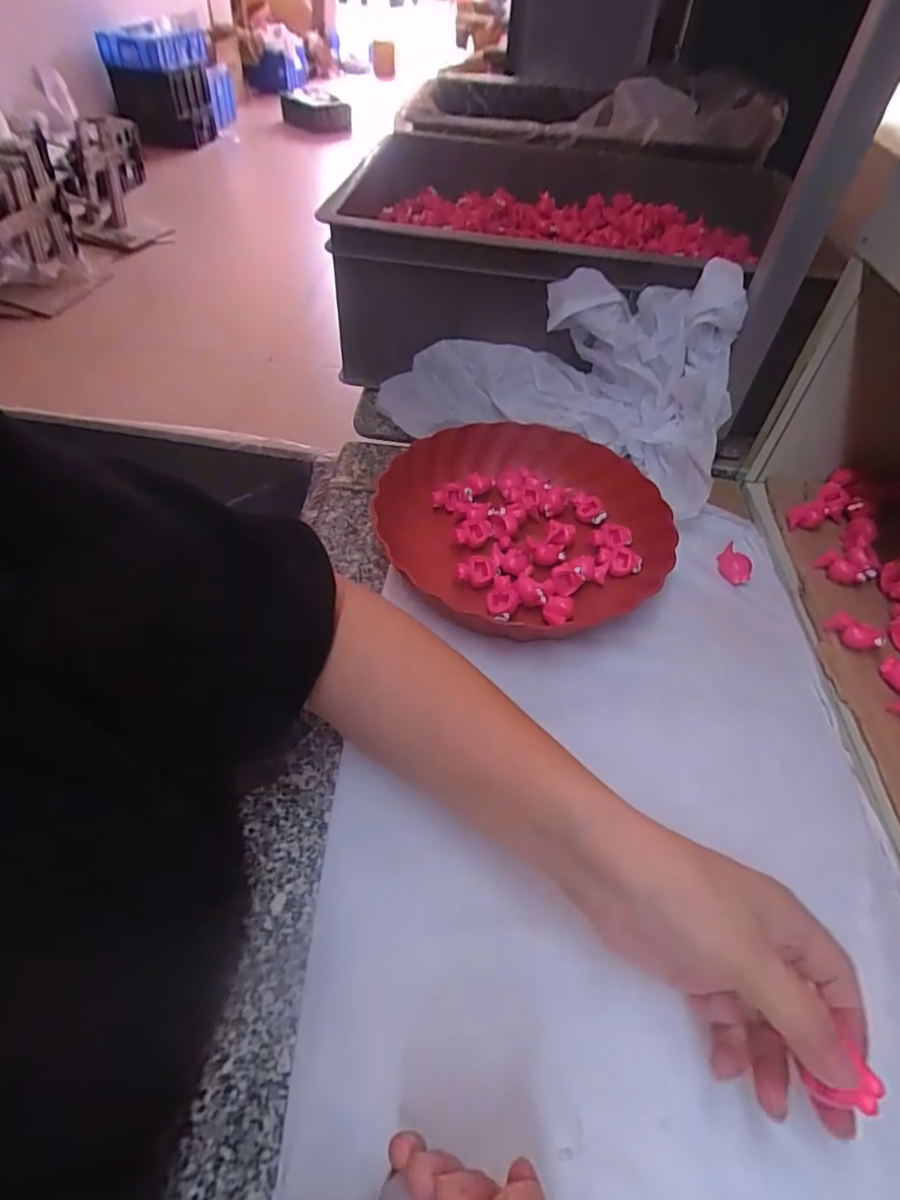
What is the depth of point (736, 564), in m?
0.496
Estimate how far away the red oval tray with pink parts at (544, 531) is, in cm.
51.1
